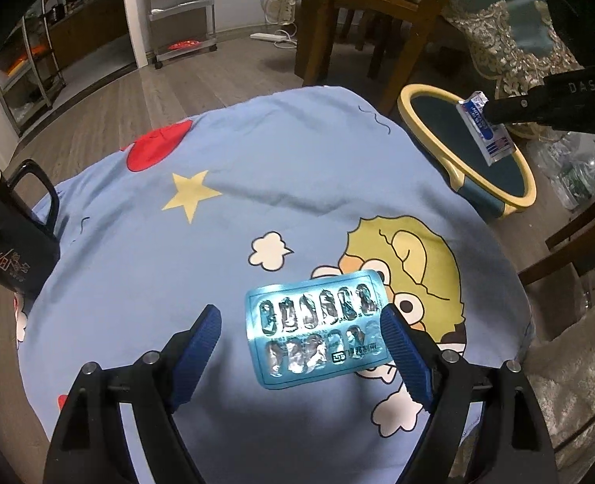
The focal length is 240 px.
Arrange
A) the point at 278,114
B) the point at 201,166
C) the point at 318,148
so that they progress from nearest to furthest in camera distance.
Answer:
1. the point at 201,166
2. the point at 318,148
3. the point at 278,114

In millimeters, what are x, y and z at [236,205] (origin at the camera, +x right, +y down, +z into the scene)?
(-51, -30, 196)

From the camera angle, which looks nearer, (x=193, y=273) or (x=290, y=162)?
(x=193, y=273)

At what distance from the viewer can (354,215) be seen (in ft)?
0.656

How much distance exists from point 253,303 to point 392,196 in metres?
0.155

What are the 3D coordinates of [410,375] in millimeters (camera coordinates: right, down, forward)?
(43, 51, 74)

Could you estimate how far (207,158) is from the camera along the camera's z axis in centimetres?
21.5

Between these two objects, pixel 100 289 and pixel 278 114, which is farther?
pixel 278 114

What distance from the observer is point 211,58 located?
2.858 ft

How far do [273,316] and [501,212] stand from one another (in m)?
0.268

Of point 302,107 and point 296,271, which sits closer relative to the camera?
point 296,271

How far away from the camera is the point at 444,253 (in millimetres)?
190

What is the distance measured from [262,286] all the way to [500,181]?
0.449 m

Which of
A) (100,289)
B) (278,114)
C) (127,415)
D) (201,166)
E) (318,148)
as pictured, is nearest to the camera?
(127,415)

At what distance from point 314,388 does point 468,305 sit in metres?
0.149

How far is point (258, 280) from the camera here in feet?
0.562

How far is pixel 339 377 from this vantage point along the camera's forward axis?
0.465 ft

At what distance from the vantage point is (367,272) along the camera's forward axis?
16.7 centimetres

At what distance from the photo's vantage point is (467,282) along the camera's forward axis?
179 mm

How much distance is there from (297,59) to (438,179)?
819mm

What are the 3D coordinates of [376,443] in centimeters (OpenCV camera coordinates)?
(5.5, 14.0, 11.7)

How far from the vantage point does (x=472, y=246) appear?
7.67 inches

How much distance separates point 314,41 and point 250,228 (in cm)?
75.8
